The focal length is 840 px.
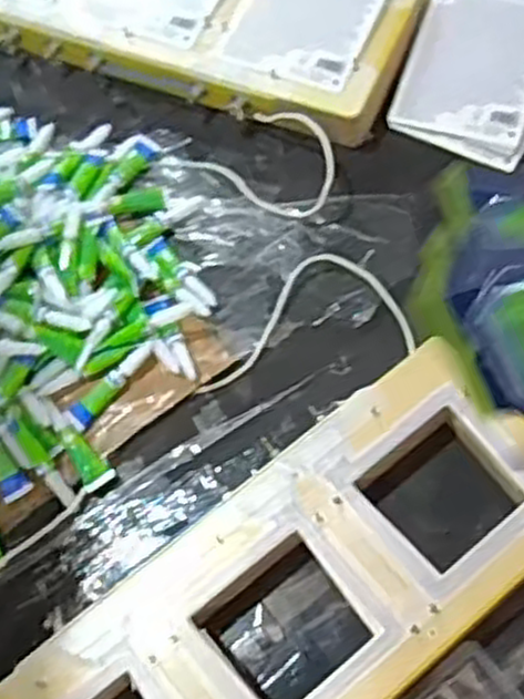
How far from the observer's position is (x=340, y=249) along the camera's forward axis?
0.679m

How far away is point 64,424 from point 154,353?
0.081 meters

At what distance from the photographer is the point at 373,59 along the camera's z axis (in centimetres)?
71.1

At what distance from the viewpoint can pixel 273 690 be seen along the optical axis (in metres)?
0.540

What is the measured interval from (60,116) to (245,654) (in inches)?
18.89

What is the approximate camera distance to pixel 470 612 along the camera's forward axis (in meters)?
0.505

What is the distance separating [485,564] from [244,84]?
0.439 meters

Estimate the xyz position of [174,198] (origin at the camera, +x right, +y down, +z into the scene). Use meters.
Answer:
(-0.066, -0.120, 0.718)

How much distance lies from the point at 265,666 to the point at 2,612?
183mm

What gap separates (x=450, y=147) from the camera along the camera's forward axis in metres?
0.706

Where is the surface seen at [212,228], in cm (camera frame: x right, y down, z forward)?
(-3.6, -9.5, 70.4)

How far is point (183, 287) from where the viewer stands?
673 millimetres

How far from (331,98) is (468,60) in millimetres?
133

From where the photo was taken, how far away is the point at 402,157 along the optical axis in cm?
71.0

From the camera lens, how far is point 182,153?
0.739m

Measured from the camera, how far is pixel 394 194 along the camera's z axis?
69.7cm

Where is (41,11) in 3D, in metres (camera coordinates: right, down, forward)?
(-0.180, -0.285, 0.786)

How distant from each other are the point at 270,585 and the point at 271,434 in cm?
11.0
